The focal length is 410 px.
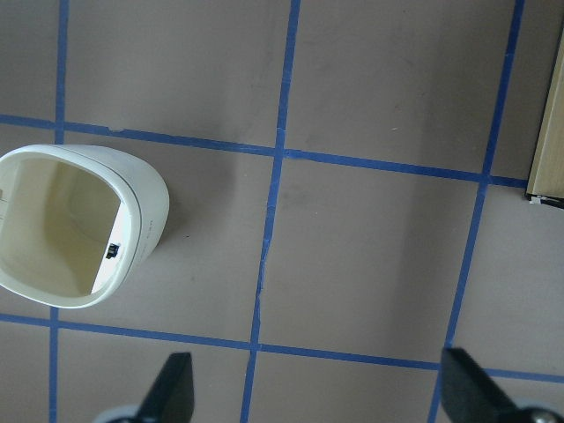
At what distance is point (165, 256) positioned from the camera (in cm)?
47.4

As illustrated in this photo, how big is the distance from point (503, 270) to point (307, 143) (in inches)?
10.86

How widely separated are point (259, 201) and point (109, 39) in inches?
9.18

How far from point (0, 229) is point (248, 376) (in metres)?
0.318

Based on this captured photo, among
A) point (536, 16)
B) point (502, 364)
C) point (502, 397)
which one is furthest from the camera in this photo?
point (502, 364)

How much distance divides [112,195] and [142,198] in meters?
0.125

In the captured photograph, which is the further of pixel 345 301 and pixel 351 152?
pixel 345 301

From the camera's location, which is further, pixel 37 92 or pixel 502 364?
pixel 502 364

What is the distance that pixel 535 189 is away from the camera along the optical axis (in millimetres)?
446

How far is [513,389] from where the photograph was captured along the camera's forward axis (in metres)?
0.509

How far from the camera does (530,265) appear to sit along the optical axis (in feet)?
1.569

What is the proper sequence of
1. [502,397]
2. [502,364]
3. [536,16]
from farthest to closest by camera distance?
1. [502,364]
2. [536,16]
3. [502,397]

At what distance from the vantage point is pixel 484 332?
0.495 m

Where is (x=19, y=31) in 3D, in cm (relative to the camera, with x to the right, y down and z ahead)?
(-28.2, -18.7, 42.5)

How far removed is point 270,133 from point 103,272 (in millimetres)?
220

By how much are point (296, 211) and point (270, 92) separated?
0.440ft

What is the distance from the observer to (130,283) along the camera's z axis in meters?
0.480

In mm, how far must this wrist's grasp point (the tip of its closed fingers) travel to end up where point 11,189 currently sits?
308

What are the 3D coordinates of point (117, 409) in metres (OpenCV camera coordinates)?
(-0.214, 0.253, 0.512)

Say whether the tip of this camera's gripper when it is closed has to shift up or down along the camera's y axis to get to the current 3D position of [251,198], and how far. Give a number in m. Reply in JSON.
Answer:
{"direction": "up", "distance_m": 0.072}

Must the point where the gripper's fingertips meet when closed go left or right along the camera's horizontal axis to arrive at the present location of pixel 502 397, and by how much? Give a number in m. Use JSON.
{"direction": "right", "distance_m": 0.049}

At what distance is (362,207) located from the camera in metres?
0.464

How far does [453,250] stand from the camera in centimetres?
47.4

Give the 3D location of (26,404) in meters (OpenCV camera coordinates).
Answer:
(-0.330, 0.248, 0.511)

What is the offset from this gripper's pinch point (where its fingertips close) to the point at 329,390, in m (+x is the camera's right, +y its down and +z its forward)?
(0.041, 0.168, 0.349)

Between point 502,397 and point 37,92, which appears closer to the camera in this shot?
point 502,397

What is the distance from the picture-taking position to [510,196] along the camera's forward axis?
462 millimetres
